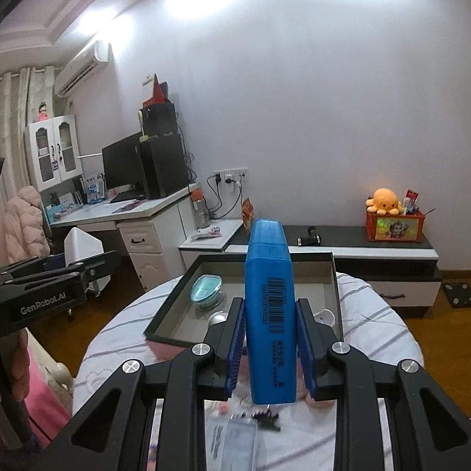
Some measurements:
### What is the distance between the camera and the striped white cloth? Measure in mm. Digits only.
197

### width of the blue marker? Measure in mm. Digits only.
23

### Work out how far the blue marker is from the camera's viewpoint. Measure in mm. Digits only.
110

